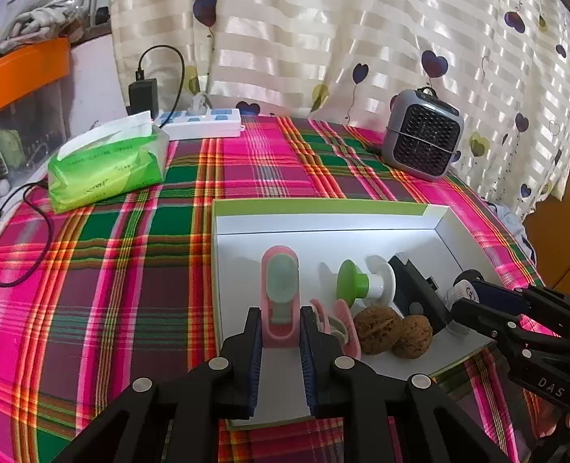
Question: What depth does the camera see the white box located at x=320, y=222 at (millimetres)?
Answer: 212

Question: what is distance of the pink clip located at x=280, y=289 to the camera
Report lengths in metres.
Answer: 0.120

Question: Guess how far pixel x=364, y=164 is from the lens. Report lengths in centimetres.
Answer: 36.1

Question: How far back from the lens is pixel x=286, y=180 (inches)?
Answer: 11.1

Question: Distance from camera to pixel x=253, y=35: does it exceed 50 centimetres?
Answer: no

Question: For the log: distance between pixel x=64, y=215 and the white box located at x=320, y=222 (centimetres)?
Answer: 26.3

